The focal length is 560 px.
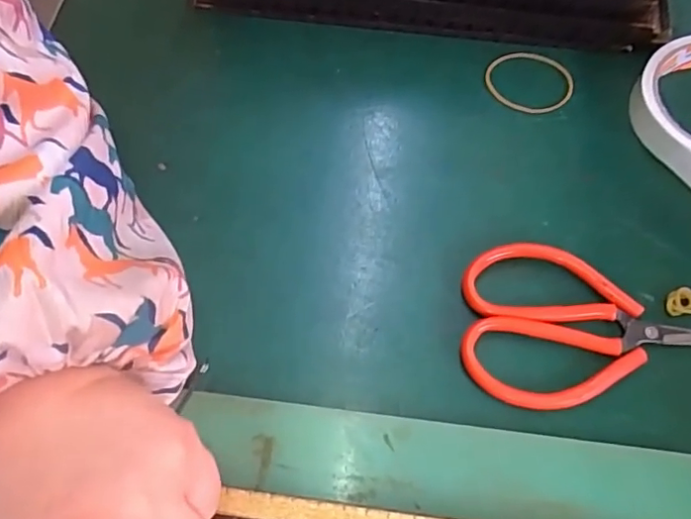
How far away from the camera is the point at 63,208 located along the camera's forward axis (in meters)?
0.203

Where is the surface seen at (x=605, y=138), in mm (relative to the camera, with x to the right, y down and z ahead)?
(146, -68, 316)

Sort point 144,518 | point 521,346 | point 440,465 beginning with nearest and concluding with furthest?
1. point 144,518
2. point 440,465
3. point 521,346

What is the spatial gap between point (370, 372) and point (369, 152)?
122 millimetres

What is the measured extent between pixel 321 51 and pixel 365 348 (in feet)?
0.624

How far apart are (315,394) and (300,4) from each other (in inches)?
9.58

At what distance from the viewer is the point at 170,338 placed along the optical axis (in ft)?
0.733

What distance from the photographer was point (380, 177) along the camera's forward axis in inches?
12.02

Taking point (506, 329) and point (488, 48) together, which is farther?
point (488, 48)

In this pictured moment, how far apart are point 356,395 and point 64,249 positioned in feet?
0.439

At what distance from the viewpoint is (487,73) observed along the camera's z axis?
1.105ft

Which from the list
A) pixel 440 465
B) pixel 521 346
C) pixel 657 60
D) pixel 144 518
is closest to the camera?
pixel 144 518

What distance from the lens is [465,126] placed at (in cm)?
32.5

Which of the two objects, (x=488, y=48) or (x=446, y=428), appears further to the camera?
(x=488, y=48)

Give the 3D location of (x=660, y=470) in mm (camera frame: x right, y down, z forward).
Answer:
(132, 88, 234)

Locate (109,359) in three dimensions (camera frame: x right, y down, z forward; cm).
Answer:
(-8.8, 3.7, 21.0)

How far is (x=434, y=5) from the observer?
0.335 m

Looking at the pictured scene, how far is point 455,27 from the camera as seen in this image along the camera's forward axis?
0.344m

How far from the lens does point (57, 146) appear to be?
0.225 metres

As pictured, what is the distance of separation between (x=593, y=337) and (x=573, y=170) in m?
0.097

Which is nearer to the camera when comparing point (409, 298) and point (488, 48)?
point (409, 298)

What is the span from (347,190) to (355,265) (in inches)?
1.75

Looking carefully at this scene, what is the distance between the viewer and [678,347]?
26.0cm
